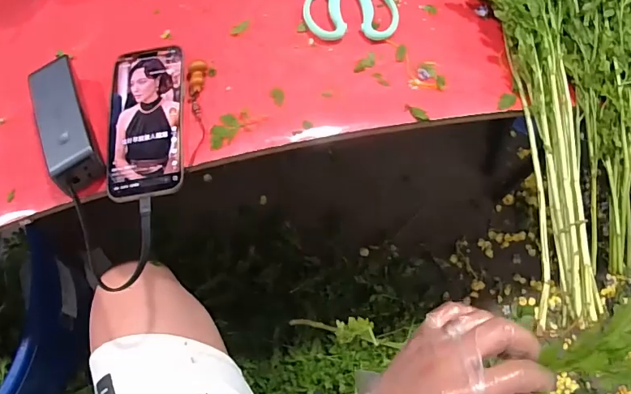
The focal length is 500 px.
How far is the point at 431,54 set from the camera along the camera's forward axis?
1.791ft

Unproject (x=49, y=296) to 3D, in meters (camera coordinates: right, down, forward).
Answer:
(-0.482, 0.141, 0.784)

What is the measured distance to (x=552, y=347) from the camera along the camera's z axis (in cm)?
29.7

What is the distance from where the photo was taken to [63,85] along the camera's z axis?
0.424 meters

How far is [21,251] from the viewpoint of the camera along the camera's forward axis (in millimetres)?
753

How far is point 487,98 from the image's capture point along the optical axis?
529 millimetres

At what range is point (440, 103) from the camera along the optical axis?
51.7cm

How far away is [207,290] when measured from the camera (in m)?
1.088

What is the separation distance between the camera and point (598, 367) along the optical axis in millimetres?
268

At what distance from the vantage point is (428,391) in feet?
0.933
